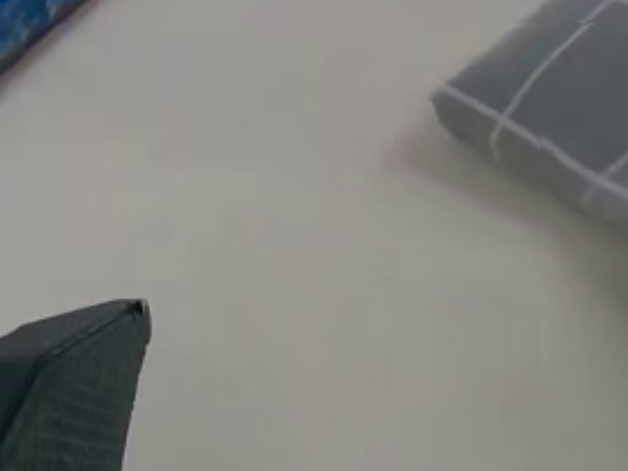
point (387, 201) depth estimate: 0.233 m
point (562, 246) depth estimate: 0.195 m
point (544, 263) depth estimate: 0.193 m
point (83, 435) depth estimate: 0.082 m
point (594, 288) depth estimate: 0.182 m
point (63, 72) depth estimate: 0.408 m
